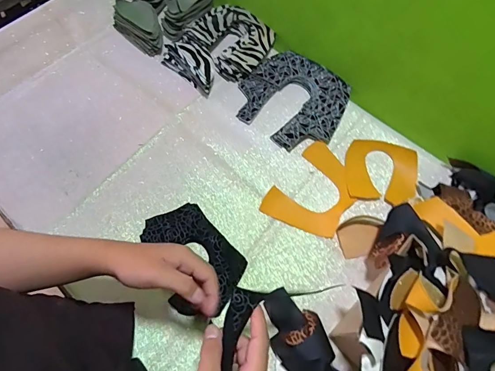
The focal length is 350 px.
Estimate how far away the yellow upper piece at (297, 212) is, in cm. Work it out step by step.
Endpoints: (325, 144), (280, 222)
True size ≈ 15.2 cm
Apparent size = sqrt((325 - 280)^2 + (222 - 144)^2) = 90 px
Distance = focal length * true size / apparent size = 350 * 15.2 / 90 = 59.1 cm
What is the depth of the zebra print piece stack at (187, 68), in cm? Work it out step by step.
Endpoints: (165, 44), (212, 81)
True size ≈ 11.9 cm
Apparent size = sqrt((212 - 165)^2 + (81 - 44)^2) = 60 px
Distance = focal length * true size / apparent size = 350 * 11.9 / 60 = 69.4 cm
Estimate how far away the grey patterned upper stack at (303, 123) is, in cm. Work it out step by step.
Endpoints: (240, 80), (331, 138)
True size ≈ 20.7 cm
Apparent size = sqrt((331 - 240)^2 + (138 - 80)^2) = 108 px
Distance = focal length * true size / apparent size = 350 * 20.7 / 108 = 67.1 cm
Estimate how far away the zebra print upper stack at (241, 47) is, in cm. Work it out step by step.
Endpoints: (205, 12), (258, 66)
True size ≈ 15.6 cm
Apparent size = sqrt((258 - 205)^2 + (66 - 12)^2) = 76 px
Distance = focal length * true size / apparent size = 350 * 15.6 / 76 = 71.8 cm
